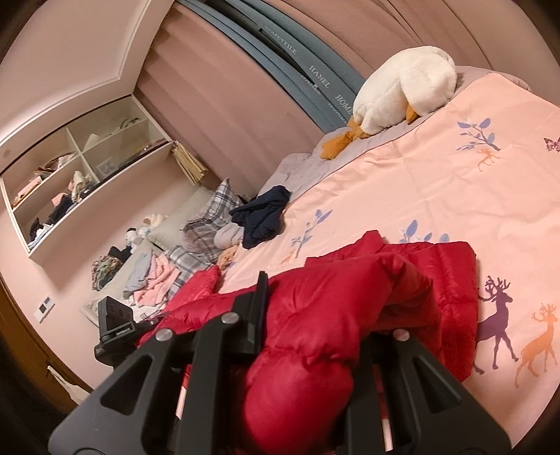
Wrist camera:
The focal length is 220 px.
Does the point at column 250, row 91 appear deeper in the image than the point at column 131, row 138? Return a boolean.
false
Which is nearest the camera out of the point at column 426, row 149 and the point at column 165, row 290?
point at column 426, row 149
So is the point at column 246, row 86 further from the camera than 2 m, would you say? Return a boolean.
false
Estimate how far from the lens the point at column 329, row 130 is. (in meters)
1.34
